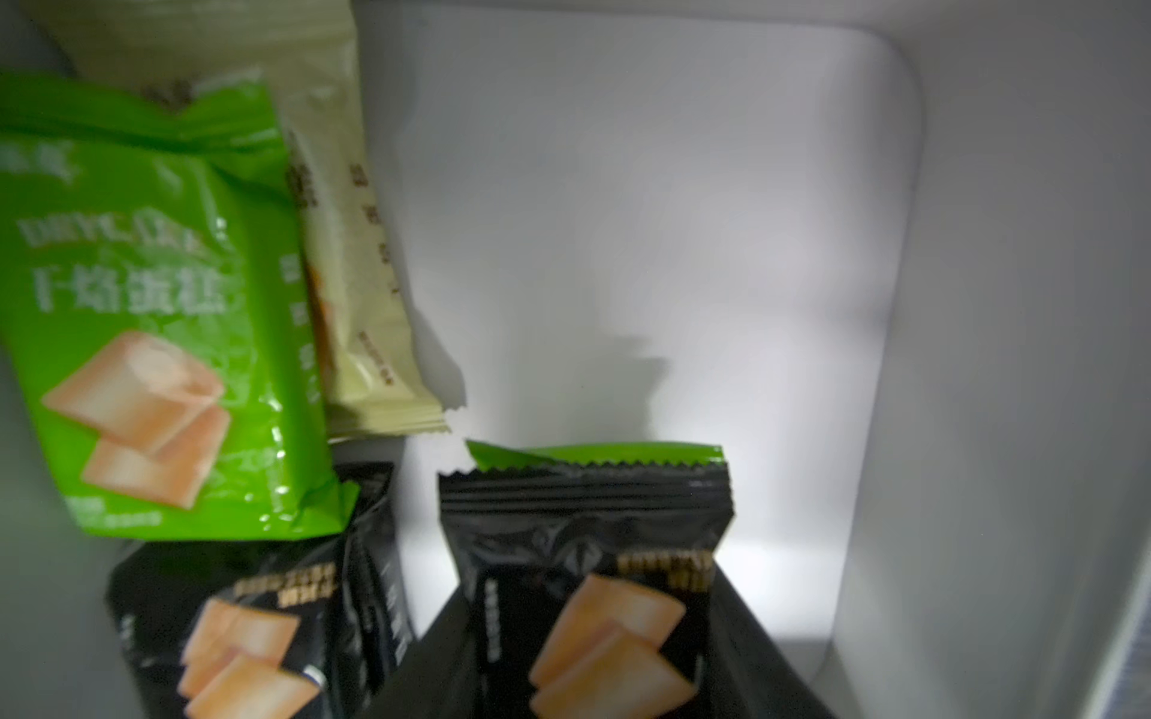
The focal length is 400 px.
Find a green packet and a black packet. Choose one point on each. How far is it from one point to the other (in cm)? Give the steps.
Green packet: at (157, 323), depth ≈ 6.6 cm
Black packet: at (581, 547), depth ≈ 6.4 cm
Difference in the image plane ≈ 7.7 cm
Depth difference = 6.6 - 6.4 = 0.2 cm
Total distance = √(difference in the image plane² + depth difference²) = √(7.7² + 0.2²) = 7.7 cm
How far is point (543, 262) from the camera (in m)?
0.097
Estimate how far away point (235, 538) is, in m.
0.078
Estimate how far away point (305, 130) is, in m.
0.073
